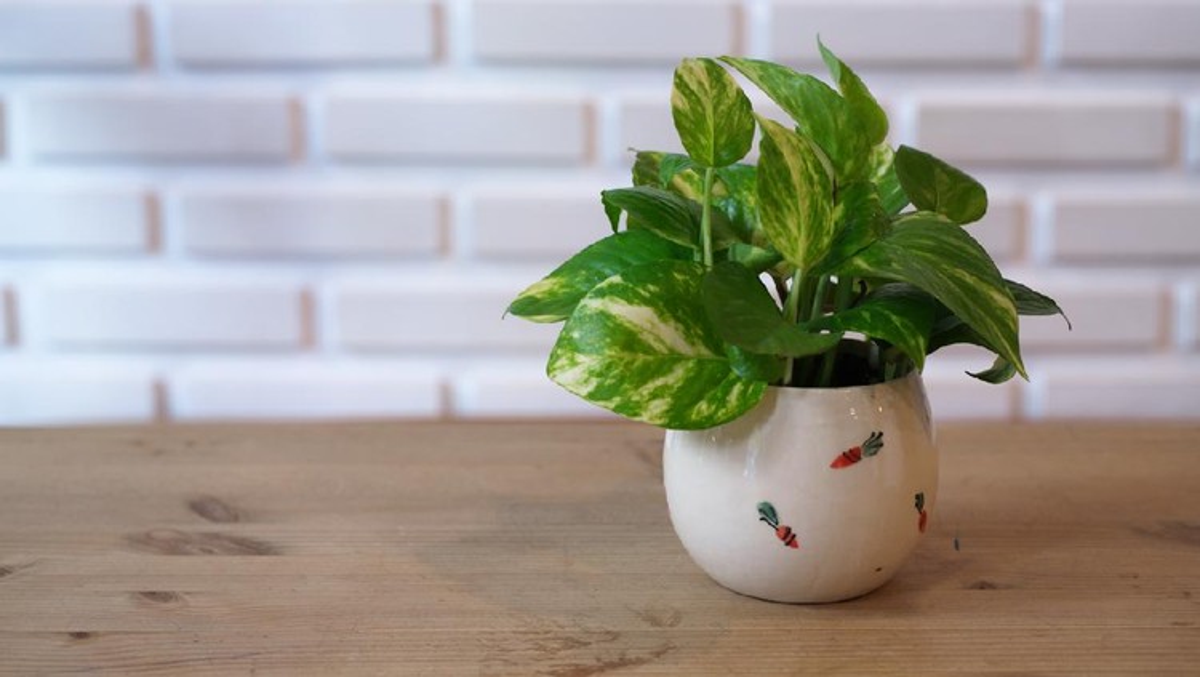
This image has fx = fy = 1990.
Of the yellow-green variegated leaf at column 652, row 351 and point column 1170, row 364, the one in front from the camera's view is the yellow-green variegated leaf at column 652, row 351.
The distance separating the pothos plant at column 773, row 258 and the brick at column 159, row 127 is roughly 62.5 cm.
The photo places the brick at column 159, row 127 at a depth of 133.7 cm.
